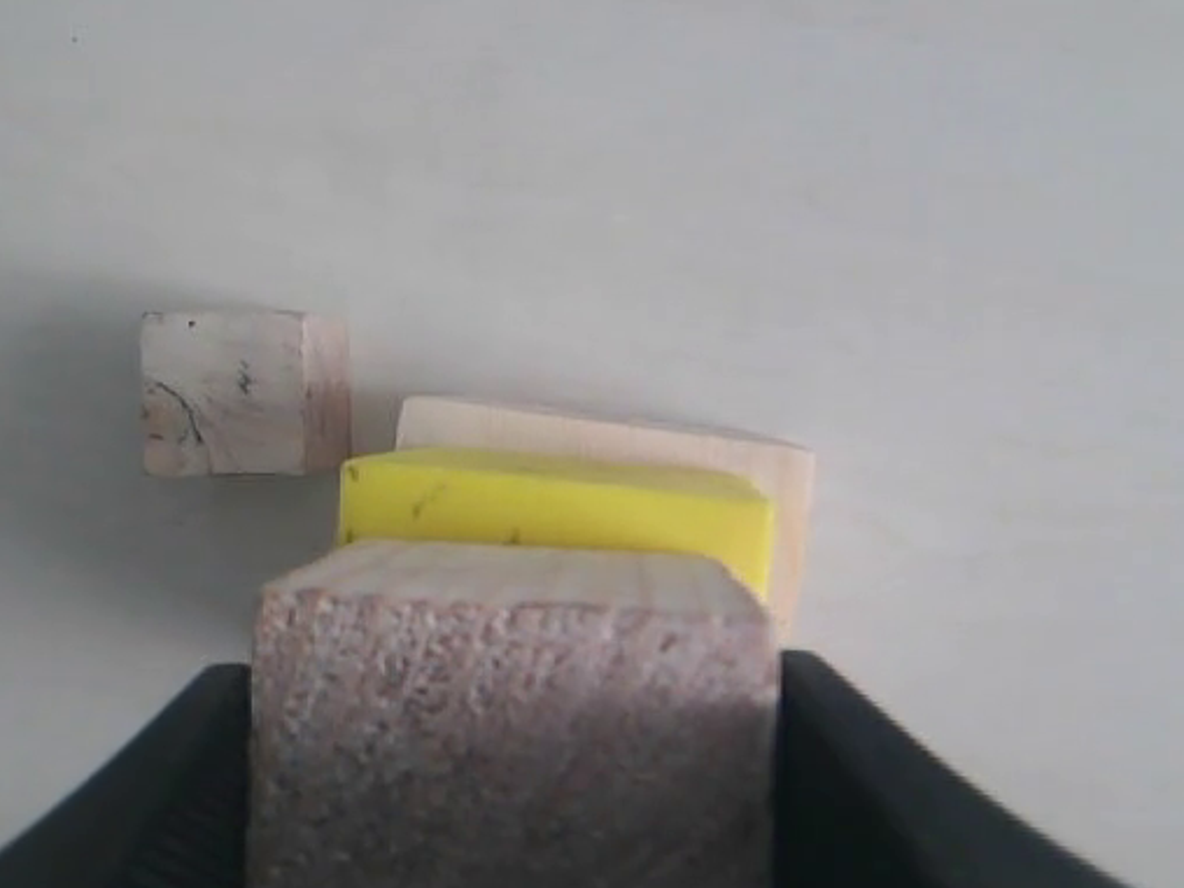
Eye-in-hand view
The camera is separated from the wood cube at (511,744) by 0.102 m.
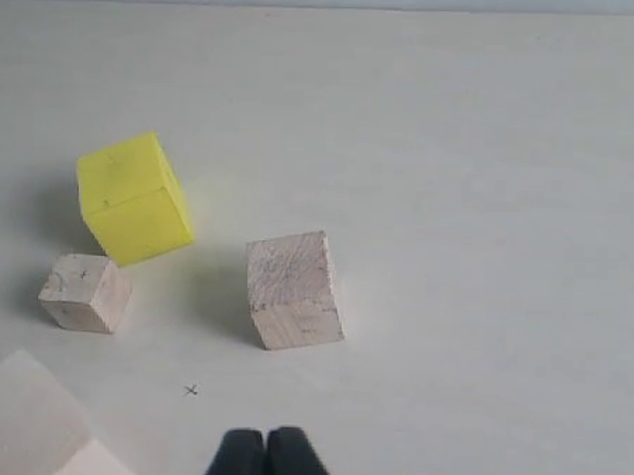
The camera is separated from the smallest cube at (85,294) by 0.453 m.
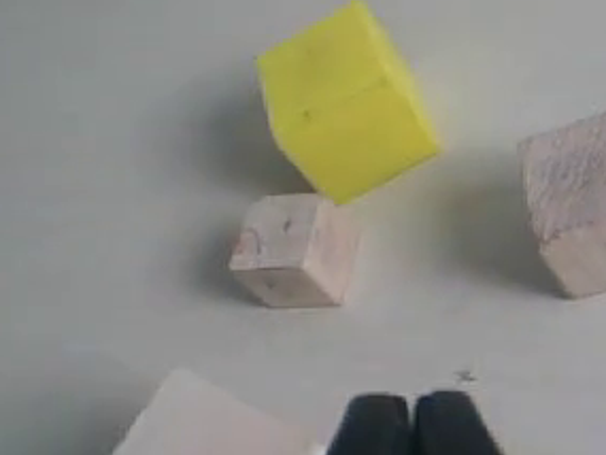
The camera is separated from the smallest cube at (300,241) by 0.469 m.
